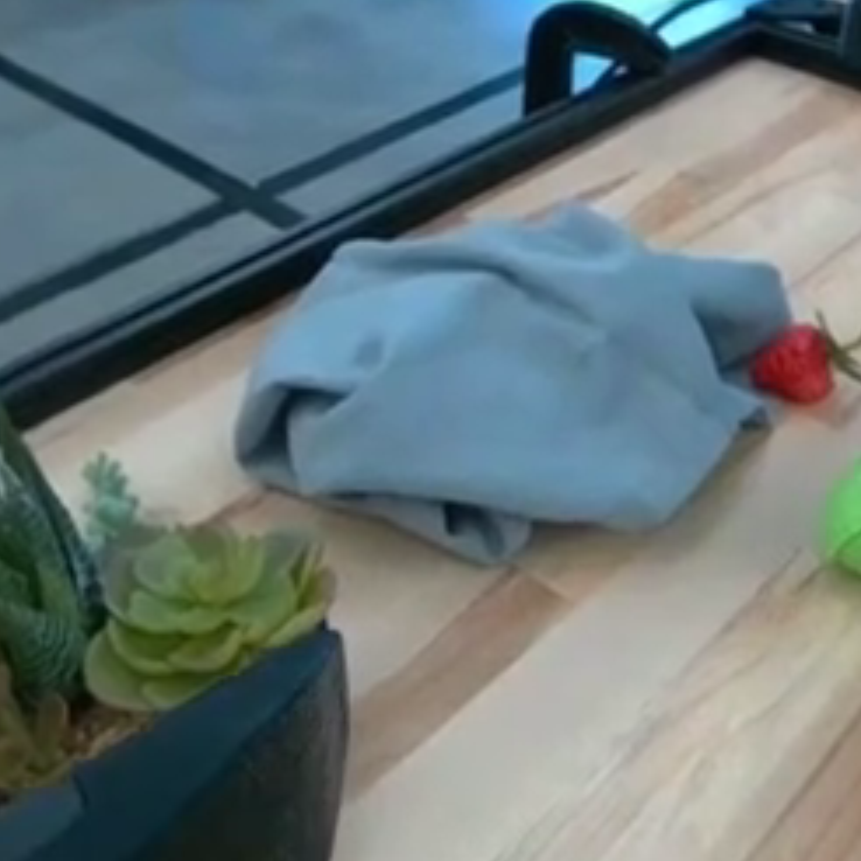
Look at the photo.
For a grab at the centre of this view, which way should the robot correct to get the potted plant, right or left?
left
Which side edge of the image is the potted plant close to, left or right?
left
